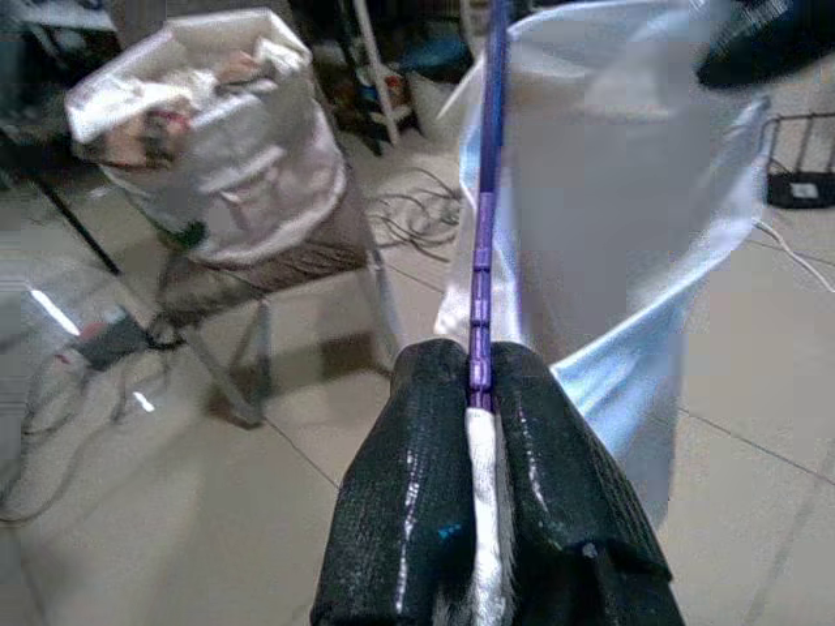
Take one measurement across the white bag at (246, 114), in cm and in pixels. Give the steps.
Actual span ≈ 35.9 cm
Opposite edges: (138, 206), (310, 61)
Span in pixels = √((310 − 138)² + (206 − 61)²) = 225 px
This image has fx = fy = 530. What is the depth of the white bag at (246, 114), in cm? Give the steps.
Depth = focal length × actual span ÷ span in pixels = 530 × 35.9 ÷ 225 = 84.6 cm
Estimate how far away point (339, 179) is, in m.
1.010
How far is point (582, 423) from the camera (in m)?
0.073
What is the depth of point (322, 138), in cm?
96.8
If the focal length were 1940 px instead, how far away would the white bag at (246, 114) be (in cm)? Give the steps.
Depth = focal length × actual span ÷ span in pixels = 1940 × 35.9 ÷ 225 = 309.5 cm
